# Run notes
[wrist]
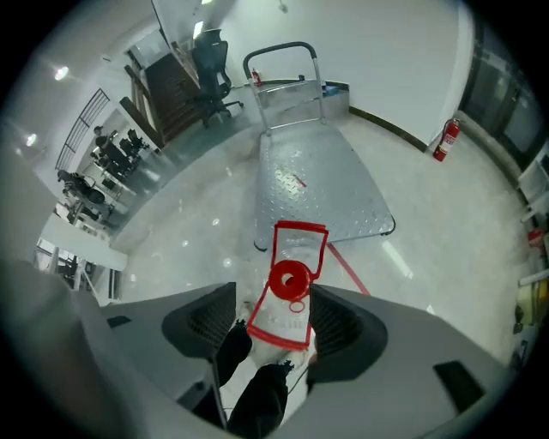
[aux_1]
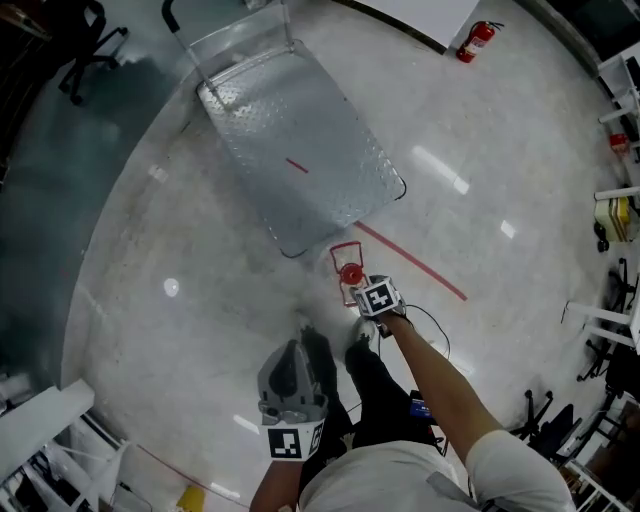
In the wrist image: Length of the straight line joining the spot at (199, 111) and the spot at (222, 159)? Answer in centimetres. 194.4 cm
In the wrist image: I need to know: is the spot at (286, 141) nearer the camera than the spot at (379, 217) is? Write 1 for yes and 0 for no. 0
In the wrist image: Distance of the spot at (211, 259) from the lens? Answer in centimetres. 81.3 cm
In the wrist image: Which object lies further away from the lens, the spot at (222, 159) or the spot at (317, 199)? the spot at (222, 159)
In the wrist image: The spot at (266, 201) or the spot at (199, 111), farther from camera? the spot at (199, 111)
